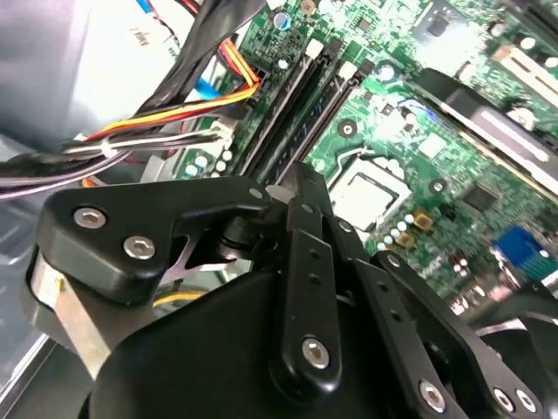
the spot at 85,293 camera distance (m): 0.071
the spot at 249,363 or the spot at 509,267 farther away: spot at 509,267
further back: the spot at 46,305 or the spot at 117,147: spot at 117,147
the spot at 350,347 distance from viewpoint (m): 0.079
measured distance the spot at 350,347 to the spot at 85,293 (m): 0.059
